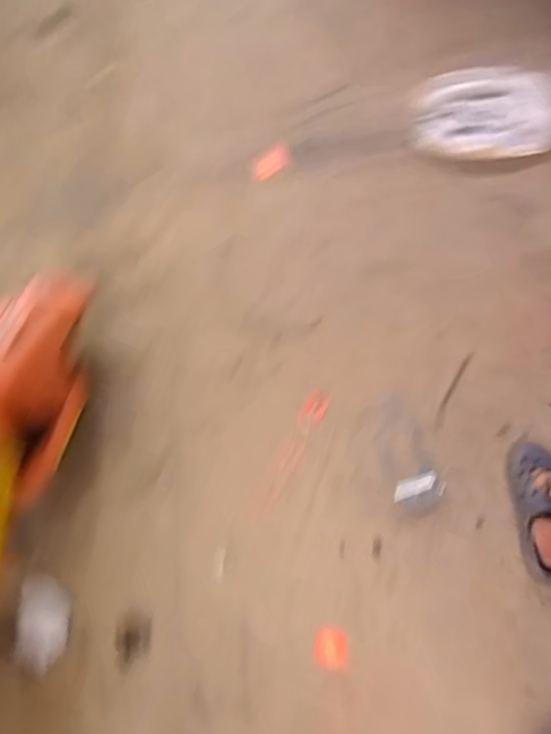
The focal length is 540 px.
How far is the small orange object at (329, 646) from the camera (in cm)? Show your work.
Opposite edges: (331, 626), (331, 672)
Actual span ≈ 9.4 cm
Span in the image = 672 − 626 = 46 px
Depth = focal length × actual span / span in the image = 540 × 9.4 / 46 = 110.3 cm
